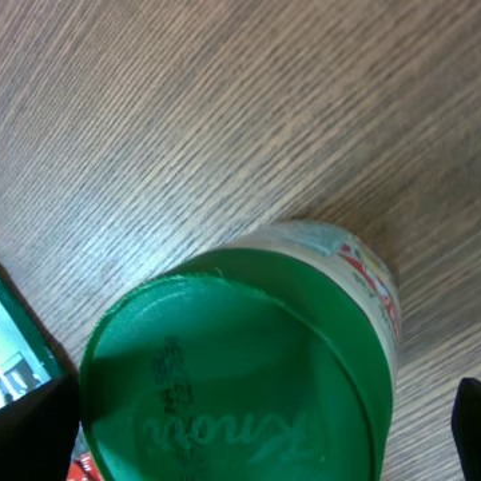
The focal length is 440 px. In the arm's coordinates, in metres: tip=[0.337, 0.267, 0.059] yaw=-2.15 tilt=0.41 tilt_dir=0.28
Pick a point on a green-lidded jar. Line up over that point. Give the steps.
Green-lidded jar: at (246, 374)
Where the gripper would land: (266, 398)
Offset right in the picture ~ 0.001 m
Offset up in the picture ~ 0.011 m
Picture right, in the arm's axes = (cos(yaw), sin(yaw)) = (cos(-2.15), sin(-2.15)) = (-0.547, -0.837)
Picture up, in the arm's axes = (-sin(yaw), cos(yaw)) = (0.837, -0.547)
Move = offset right * picture right + offset up * picture up = 0.001 * (-0.547, -0.837) + 0.011 * (0.837, -0.547) = (0.009, -0.007) m
Goal = tip + move = (0.337, 0.267) + (0.009, -0.007) = (0.346, 0.260) m
Distance to move = sqrt(0.009**2 + (-0.007)**2) = 0.011 m
Lined up before the move (within 0.02 m)? 0.011 < 0.02, so yes
